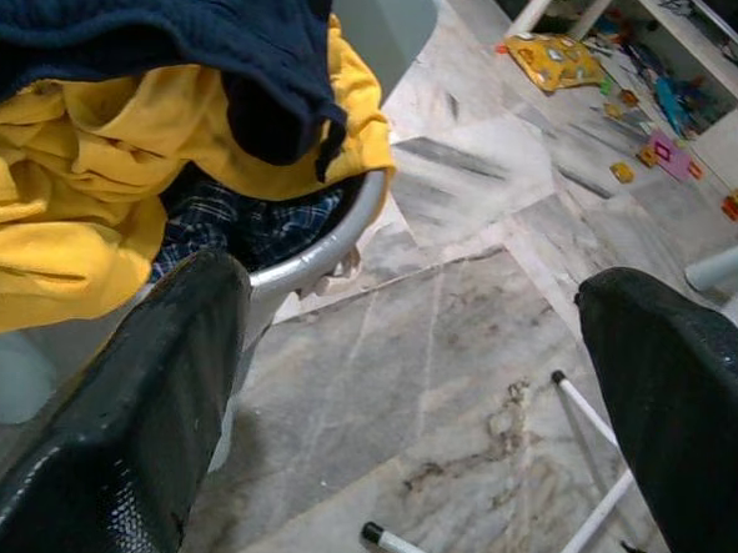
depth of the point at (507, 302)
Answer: 46.8 in
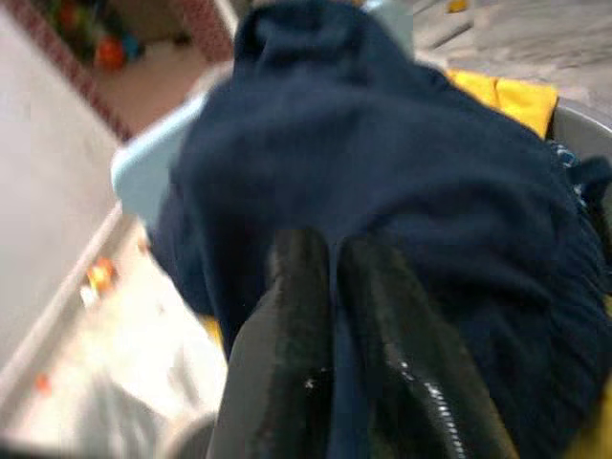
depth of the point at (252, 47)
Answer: 12.2 in
